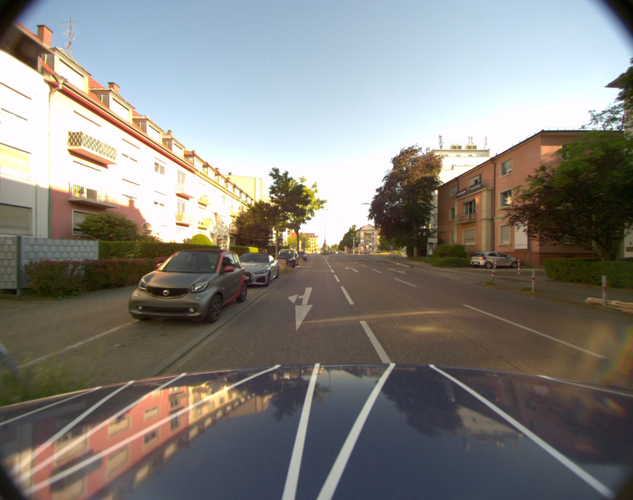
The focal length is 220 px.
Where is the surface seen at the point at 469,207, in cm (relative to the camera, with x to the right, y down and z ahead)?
(1848, -546, 2701)

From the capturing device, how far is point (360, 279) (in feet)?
40.3

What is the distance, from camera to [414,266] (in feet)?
74.8

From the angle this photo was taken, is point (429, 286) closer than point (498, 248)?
Yes

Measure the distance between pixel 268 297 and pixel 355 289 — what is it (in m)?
3.52

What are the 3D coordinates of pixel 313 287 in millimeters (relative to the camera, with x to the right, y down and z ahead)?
(-196, 1558, 9813)

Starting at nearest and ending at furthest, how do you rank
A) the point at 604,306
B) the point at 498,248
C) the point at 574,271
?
the point at 604,306, the point at 574,271, the point at 498,248

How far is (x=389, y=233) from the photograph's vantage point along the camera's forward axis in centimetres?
3770

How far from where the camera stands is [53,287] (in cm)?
603

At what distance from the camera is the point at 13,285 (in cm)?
598

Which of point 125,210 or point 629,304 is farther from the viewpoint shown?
point 125,210

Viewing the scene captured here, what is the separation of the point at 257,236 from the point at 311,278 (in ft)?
94.3

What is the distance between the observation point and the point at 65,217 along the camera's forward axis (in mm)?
12722

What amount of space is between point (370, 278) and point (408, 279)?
233 cm

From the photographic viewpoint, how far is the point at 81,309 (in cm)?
586

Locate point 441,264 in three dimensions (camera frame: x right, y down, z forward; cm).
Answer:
(1193, 112, 2147)

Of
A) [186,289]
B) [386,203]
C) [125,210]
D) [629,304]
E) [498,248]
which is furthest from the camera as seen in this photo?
[386,203]

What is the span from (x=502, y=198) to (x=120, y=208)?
34110 mm

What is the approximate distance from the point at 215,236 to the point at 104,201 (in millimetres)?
16000

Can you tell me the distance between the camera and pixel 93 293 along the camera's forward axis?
7191 millimetres

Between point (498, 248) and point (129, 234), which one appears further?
point (498, 248)

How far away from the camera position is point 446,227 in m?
32.5

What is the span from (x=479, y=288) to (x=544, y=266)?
3686 mm
